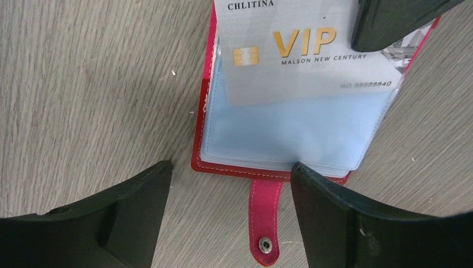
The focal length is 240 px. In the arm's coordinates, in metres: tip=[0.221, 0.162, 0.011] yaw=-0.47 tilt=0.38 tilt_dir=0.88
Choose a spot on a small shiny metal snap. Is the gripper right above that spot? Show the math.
Small shiny metal snap: at (265, 242)
Going straight down, the gripper lands at: (228, 166)
Error right in the image ≈ 0.020 m
Error up in the image ≈ -0.045 m
Image right, in the arm's axes = (cos(yaw), sin(yaw)) = (cos(-0.47), sin(-0.47)) = (0.892, -0.453)
Image up, in the arm's axes = (-sin(yaw), cos(yaw)) = (0.453, 0.892)
Move = error right · image right + error up · image up = 0.020 · (0.892, -0.453) + (-0.045) · (0.453, 0.892) = (-0.003, -0.049) m
Target = tip + move = (0.221, 0.162) + (-0.003, -0.049) = (0.218, 0.113) m
Distance to move = √((-0.003)² + (-0.049)²) = 0.049 m
Lined up (within 0.02 m)? 0.049 ≥ 0.02, so no
